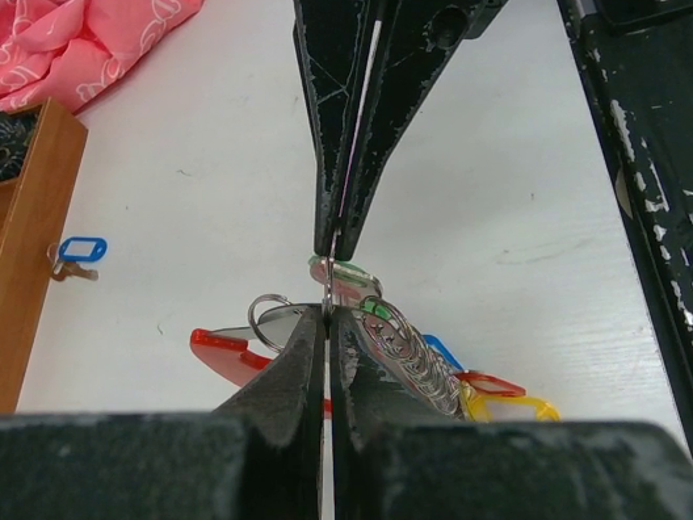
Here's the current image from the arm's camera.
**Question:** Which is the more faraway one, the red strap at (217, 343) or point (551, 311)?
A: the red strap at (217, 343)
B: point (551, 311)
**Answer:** B

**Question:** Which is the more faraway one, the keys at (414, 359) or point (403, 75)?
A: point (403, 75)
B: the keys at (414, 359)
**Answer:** B

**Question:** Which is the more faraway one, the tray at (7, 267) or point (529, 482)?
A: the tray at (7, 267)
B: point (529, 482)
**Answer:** A

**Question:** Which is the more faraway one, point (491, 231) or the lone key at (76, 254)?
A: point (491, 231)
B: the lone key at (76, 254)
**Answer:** B

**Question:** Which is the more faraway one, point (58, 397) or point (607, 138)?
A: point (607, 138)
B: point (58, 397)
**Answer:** B

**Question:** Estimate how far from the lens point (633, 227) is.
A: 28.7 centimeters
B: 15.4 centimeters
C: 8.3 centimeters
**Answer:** A

